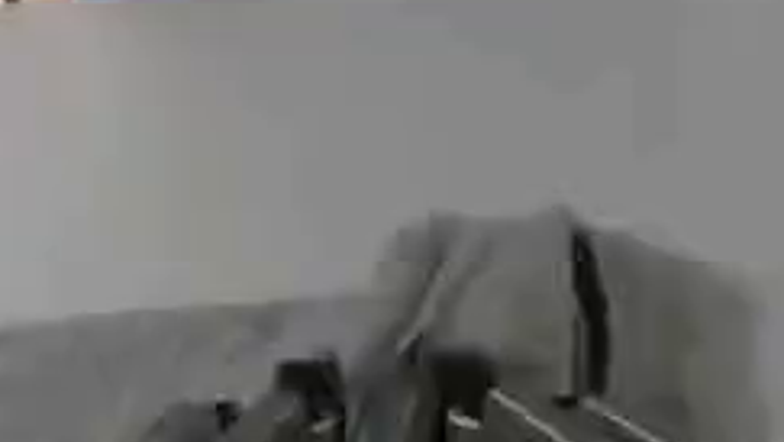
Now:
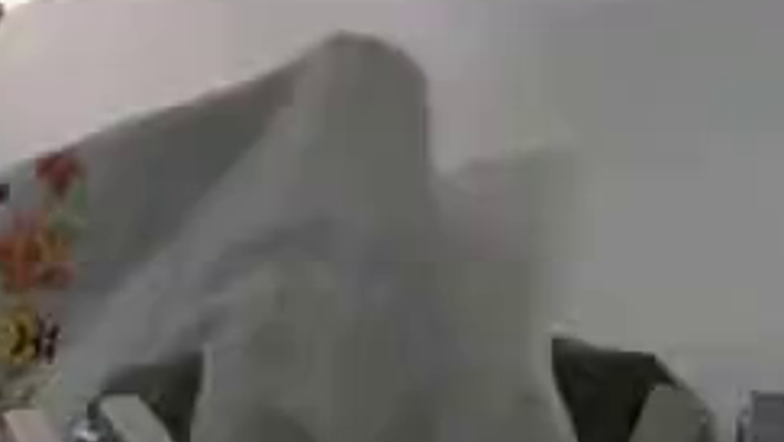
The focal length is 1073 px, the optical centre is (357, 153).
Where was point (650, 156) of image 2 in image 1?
[14, 273]
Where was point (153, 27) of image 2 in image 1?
out of view
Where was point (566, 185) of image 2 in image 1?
out of view
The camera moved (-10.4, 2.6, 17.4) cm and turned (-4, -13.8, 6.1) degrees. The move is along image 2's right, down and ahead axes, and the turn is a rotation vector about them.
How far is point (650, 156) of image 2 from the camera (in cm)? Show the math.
Match in image 1: (14, 273)
Lens distortion: small
Corrected for the turn = (14, 273) rotated by (4, 13.8, -6.1) degrees = (294, 214)
Disparity in x = 294 - 650 = -356 px
Pixels from centre = 294 - 357 = -63 px
Depth = (focal length * move right - pixels from centre * move ahead) / disparity = (1073 * (-10.4) - (-63) * 17.4) / (-356) = (-11159.2 - (-1096.2)) / (-356) = -10063 / (-356) = 28.3 cm
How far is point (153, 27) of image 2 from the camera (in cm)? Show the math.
Match in image 1: out of view, so can't triangulate
Depth: about 57.9 cm
